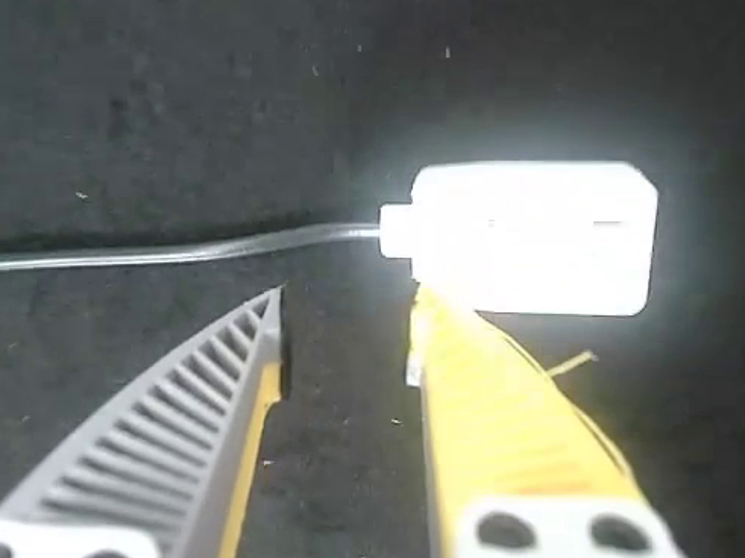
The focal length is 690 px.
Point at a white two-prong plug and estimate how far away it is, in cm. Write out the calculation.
Location: (533, 237)
Edge pixels: (379, 235), (652, 240)
Apparent size = √((652 - 379)² + (240 - 235)²) = 273 px
True size ≈ 5.9 cm
Depth = focal length · true size / apparent size = 690 · 5.9 / 273 = 14.9 cm
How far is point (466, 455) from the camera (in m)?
0.089
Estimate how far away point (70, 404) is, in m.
0.177
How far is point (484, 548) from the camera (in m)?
0.073
